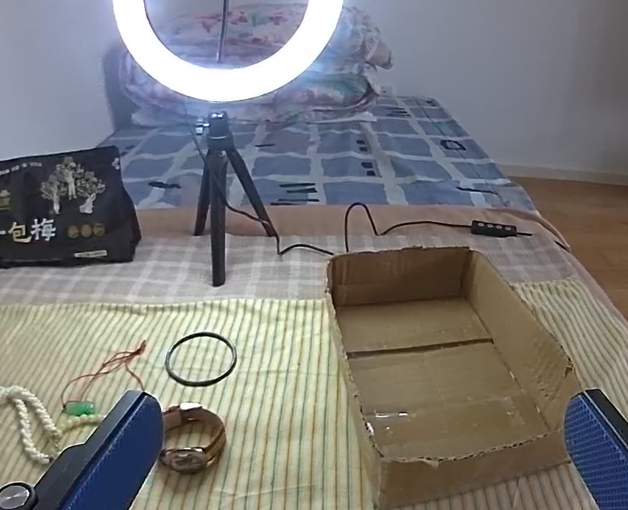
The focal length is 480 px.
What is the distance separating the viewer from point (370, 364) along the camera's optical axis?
0.433 meters

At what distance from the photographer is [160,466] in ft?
1.103

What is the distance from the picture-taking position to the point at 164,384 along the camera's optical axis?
16.39 inches

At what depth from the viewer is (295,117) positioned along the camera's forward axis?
4.222 feet

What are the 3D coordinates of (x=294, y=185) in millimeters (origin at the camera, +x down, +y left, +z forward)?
(-128, 38, 883)

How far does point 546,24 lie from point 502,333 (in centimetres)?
160.5

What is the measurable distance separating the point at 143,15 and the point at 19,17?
53.4 centimetres

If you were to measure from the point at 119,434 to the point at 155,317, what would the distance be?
0.438 meters

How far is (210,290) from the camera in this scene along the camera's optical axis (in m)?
0.560

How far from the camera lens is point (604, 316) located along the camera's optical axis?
47.7 centimetres

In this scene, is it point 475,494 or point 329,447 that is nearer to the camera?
point 475,494

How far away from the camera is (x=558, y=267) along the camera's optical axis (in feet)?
1.910

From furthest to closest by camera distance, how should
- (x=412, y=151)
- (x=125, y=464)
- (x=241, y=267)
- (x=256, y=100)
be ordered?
(x=256, y=100) > (x=412, y=151) > (x=241, y=267) > (x=125, y=464)

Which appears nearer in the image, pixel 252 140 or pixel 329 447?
pixel 329 447

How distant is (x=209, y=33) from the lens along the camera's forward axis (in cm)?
114.7

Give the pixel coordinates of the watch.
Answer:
(192, 438)

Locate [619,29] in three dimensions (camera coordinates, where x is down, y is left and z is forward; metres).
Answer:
(-0.921, -1.203, 1.483)

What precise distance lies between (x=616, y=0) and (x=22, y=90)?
6.567 ft

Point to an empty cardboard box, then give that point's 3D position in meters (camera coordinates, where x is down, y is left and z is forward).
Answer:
(444,360), at (0.101, -0.122, 0.434)
